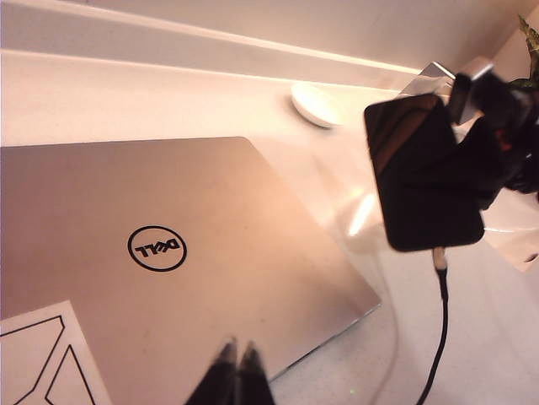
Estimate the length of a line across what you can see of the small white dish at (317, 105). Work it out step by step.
Actual size ≈ 9.5 cm
Edges: (291, 89), (342, 123)
Size in pixels = √((342 − 291)² + (123 − 89)²) = 61 px
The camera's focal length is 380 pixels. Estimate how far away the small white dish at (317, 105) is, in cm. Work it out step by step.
Depth = focal length × actual size / size in pixels = 380 × 9.5 / 61 = 59.2 cm
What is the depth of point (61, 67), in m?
0.40
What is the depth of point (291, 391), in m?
0.26
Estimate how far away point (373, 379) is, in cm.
29.8
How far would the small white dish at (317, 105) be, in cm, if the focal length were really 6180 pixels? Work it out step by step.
Depth = focal length × actual size / size in pixels = 6180 × 9.5 / 61 = 962.5 cm
